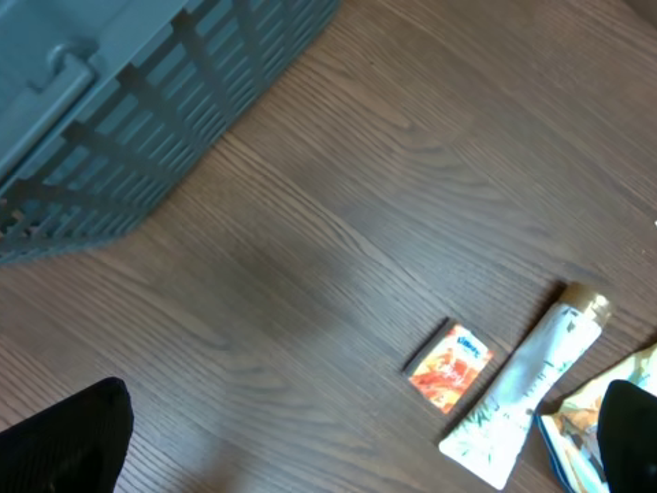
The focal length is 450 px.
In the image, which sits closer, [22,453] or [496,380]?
[22,453]

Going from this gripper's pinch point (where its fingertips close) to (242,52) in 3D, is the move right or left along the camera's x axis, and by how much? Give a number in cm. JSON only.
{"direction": "left", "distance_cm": 6.2}

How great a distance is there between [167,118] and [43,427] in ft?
0.773

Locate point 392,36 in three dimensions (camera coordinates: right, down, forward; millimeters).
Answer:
(66, -217, 454)

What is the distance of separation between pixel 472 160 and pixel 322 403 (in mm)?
289

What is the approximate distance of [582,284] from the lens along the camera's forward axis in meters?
0.447

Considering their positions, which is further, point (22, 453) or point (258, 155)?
point (258, 155)

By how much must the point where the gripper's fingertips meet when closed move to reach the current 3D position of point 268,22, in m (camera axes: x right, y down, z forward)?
(-0.045, -0.182, 0.201)

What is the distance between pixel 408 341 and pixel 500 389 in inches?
3.94

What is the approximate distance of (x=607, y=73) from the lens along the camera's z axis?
45.6 centimetres

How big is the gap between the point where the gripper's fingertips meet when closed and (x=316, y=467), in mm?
389

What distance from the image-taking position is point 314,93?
17.74 inches

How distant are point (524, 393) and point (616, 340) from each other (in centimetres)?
12.9

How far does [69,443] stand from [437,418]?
1.381 feet

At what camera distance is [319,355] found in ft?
1.448

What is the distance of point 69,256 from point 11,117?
0.992ft

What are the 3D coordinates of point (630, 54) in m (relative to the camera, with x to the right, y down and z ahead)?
(0.328, -0.209, 0.457)

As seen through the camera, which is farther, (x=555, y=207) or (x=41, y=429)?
(x=555, y=207)

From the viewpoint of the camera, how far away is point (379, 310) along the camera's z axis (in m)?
0.443

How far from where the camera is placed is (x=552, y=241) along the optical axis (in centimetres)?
44.8

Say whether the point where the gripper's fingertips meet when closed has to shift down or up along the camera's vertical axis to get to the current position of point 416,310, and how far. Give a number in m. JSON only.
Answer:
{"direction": "down", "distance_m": 0.030}

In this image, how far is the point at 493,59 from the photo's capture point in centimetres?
45.5

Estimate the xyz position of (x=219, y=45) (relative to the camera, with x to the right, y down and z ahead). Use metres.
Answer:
(-0.062, -0.114, 0.257)

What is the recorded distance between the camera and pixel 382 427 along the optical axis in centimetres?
44.0

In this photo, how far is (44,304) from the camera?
0.438 m
